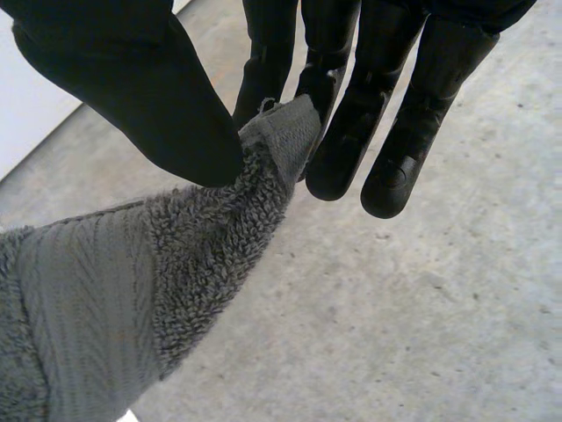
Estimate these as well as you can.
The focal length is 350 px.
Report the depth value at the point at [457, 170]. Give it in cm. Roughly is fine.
67 cm
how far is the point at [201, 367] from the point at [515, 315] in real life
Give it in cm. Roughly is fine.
57 cm
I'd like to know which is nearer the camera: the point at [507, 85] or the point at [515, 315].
the point at [515, 315]
